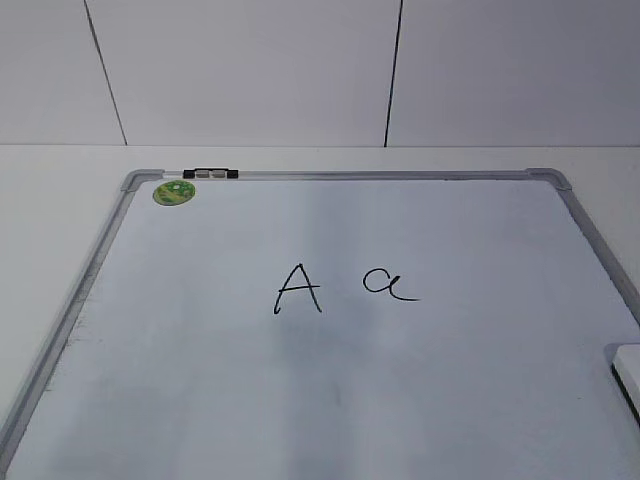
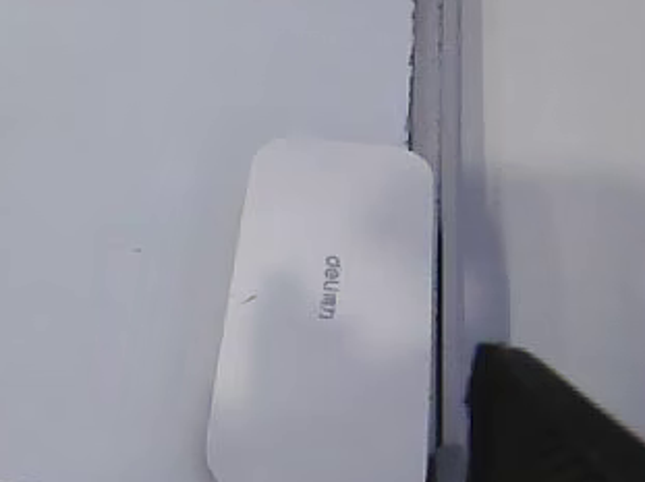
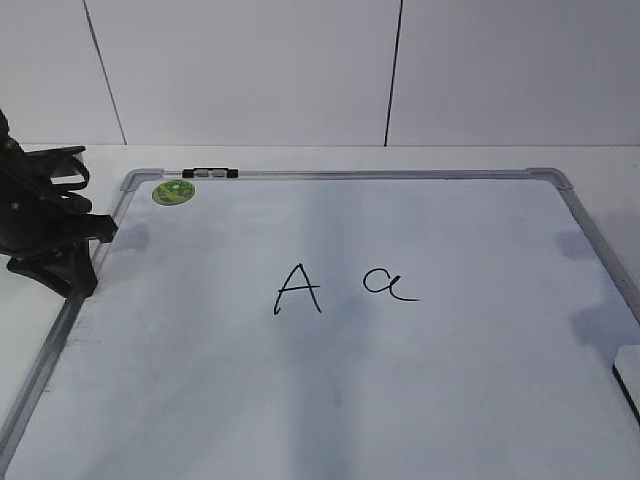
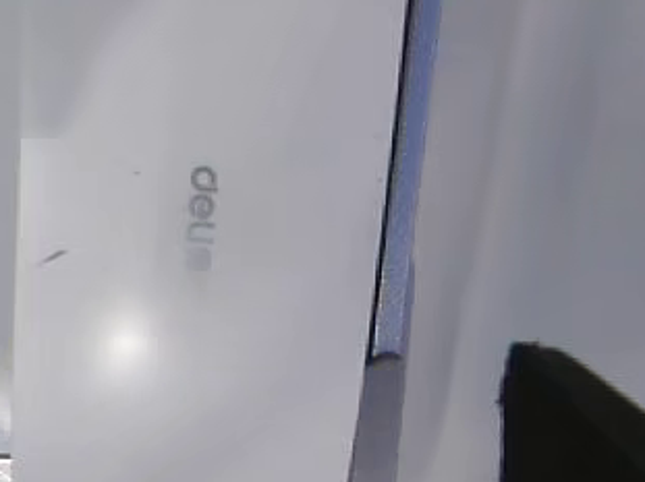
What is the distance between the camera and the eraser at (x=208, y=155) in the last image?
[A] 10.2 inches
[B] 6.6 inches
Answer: [B]
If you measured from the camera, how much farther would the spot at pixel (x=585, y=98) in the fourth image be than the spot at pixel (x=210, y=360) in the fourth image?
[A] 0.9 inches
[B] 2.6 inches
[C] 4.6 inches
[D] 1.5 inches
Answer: [D]
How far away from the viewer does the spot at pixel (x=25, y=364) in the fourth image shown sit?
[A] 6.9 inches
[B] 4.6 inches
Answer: [A]
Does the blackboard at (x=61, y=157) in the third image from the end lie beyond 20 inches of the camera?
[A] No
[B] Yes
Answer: [A]
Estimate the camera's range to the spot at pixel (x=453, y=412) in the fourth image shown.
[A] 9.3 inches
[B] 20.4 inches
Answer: [A]
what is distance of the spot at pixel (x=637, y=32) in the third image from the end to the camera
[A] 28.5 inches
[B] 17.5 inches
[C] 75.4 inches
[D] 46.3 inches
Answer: [B]
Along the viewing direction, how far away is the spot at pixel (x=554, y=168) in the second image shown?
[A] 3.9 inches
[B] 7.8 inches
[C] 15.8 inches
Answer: [C]
